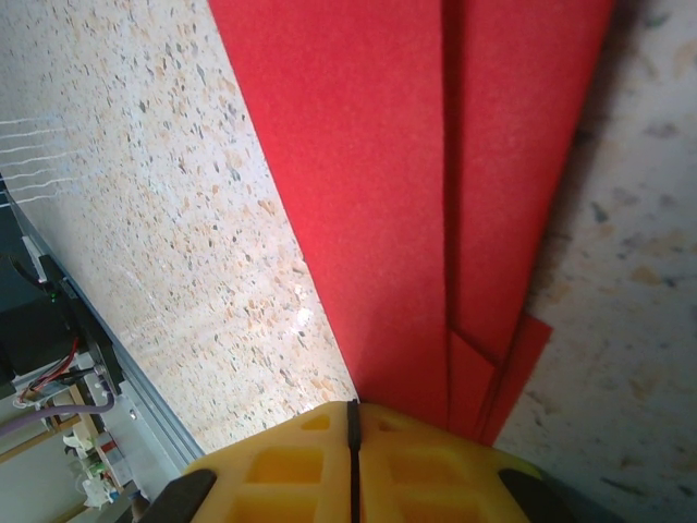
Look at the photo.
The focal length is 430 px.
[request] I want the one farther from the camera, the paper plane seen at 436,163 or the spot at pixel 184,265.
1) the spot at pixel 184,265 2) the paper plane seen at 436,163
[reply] 1
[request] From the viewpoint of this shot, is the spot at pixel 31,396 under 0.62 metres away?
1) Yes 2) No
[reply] 1
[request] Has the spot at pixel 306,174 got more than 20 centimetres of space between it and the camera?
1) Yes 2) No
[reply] 2
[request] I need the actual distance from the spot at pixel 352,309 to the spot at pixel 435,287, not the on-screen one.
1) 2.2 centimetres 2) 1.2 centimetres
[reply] 1
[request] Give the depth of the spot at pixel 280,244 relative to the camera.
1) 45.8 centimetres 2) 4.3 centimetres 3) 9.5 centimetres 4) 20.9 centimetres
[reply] 3
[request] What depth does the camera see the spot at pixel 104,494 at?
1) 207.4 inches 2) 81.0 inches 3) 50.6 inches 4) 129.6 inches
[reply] 2
